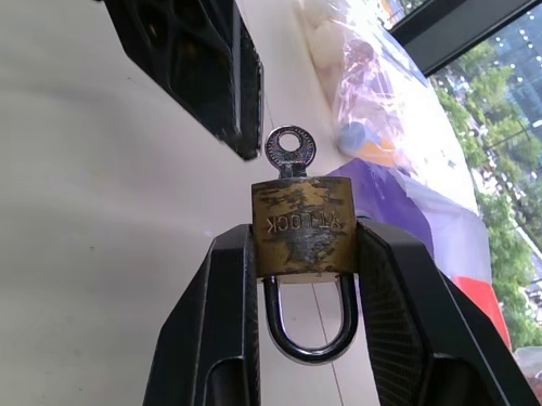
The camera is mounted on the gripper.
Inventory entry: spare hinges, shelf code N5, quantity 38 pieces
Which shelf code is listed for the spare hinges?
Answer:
N5
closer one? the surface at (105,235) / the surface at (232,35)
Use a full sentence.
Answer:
When the surface at (105,235) and the surface at (232,35) are compared by distance to the camera, the closer is the surface at (232,35).
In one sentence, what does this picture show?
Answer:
A gripper is holding a worn padlock with its key inserted over a pale surface near a window.
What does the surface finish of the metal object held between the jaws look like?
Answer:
Worn and tarnished, with dark patches
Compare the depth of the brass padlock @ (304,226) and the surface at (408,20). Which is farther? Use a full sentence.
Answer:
For the brass padlock @ (304,226) versus the surface at (408,20), the deeper object is the surface at (408,20).
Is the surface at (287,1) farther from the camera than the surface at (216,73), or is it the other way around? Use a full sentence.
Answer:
For the surface at (287,1) versus the surface at (216,73), the deeper object is the surface at (287,1).
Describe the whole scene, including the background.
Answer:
Black gripper jaws hold a worn brass-coloured padlock with a key in it, above a pale, smooth surface. To the right are clear plastic packaging with colourful contents and a purple item. Beyond them, a window shows green trees and a building.
